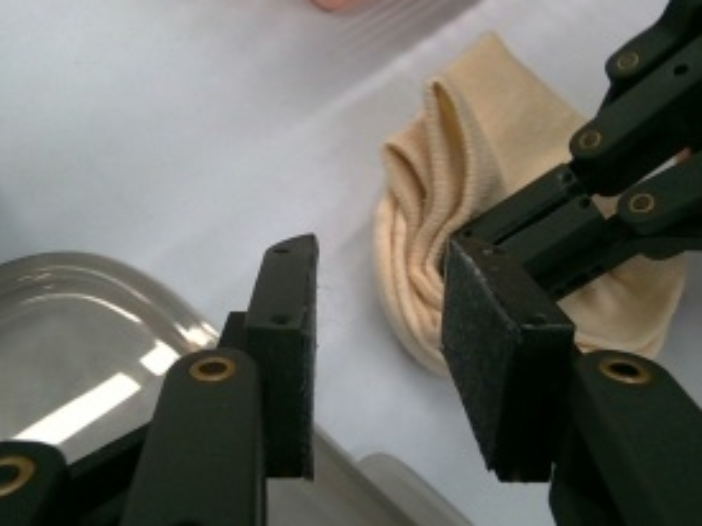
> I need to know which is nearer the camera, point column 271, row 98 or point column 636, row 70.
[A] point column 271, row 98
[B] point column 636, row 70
B
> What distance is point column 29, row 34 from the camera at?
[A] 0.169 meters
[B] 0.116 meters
A
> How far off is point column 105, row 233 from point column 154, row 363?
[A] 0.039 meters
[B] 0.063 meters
A
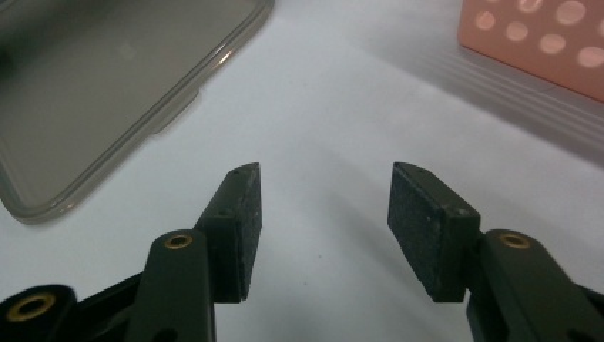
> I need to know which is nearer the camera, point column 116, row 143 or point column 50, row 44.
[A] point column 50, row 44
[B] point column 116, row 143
B
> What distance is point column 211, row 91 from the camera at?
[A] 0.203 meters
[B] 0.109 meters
A
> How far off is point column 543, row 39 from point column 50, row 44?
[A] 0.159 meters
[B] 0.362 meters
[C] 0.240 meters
B
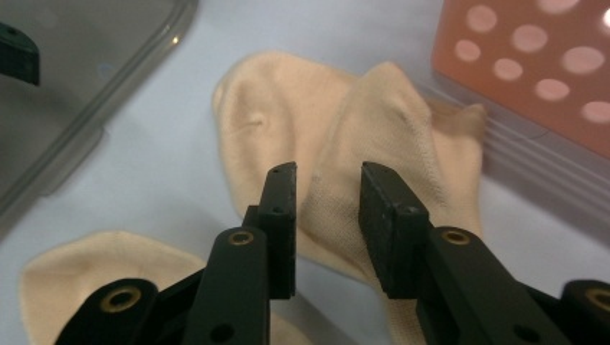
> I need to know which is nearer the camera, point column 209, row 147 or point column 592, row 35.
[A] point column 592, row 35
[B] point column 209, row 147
A
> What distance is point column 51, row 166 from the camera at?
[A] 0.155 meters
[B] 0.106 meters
A
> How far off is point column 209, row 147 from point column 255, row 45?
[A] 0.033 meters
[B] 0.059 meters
B
